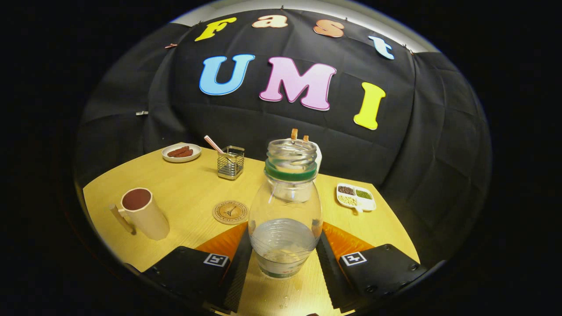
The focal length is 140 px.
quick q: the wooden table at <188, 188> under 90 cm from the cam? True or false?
True.
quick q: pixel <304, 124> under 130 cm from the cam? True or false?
True.
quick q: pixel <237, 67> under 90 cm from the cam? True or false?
True.
